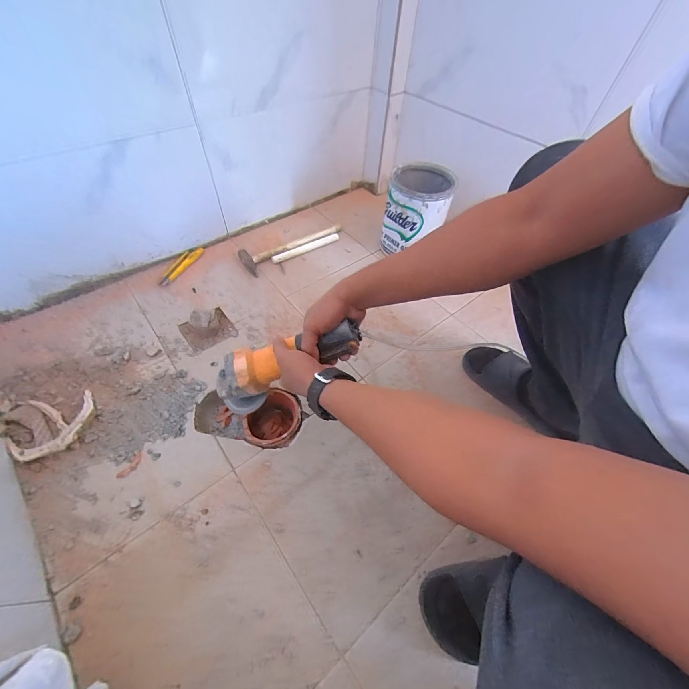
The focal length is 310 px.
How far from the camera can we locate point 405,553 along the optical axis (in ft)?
1.572

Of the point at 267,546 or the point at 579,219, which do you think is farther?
the point at 267,546

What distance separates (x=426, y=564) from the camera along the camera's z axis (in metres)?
0.475

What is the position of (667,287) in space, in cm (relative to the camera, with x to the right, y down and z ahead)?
(25.1, -4.4, 24.0)

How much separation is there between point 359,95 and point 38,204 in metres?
0.843

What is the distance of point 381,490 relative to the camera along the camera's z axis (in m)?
0.527

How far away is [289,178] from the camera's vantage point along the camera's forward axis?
0.991 metres

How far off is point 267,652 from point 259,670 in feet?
0.061

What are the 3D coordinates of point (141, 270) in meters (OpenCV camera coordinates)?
(-0.559, -0.205, 0.854)

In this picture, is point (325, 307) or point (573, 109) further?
point (573, 109)

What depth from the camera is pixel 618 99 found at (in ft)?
1.981

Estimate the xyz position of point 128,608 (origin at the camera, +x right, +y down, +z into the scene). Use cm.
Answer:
(-29.5, 35.9, 42.3)

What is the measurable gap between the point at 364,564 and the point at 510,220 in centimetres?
50.7

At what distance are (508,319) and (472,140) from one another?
492 mm

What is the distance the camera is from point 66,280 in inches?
29.88

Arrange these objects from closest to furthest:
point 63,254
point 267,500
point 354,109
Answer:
point 267,500 < point 63,254 < point 354,109

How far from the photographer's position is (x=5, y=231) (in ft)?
2.132

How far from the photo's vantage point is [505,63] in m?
0.738

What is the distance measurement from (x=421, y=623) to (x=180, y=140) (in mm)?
1045

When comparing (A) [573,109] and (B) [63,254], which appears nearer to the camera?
(A) [573,109]

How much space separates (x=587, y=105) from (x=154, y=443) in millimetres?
1056

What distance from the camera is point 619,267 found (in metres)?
0.339

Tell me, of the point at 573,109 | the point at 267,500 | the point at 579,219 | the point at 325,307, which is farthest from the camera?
the point at 573,109
